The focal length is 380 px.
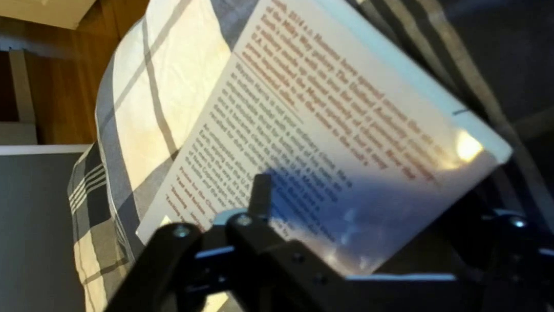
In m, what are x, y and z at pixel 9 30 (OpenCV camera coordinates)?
(-2.460, -1.155, 3.495)

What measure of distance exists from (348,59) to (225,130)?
0.065 meters

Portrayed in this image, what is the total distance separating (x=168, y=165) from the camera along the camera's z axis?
25.0 centimetres

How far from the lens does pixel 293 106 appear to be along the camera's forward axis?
0.140m

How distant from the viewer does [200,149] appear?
177mm

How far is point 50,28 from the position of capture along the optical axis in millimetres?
2740

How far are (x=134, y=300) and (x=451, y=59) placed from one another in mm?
119

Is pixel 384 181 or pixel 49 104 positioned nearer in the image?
pixel 384 181

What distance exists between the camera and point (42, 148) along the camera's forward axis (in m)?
1.965

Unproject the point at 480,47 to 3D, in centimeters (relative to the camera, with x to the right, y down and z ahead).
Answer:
(6.6, -3.5, 12.1)

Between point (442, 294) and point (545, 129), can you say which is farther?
point (545, 129)

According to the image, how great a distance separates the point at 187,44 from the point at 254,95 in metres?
0.101

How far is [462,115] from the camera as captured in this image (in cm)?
11.4

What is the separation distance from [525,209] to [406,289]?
6.0 centimetres

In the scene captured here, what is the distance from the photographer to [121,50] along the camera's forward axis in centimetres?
33.6

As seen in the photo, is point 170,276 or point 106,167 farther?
point 106,167

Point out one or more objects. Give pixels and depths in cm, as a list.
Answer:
- book [320, 113]: 13.5 cm

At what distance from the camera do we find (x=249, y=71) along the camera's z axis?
146mm
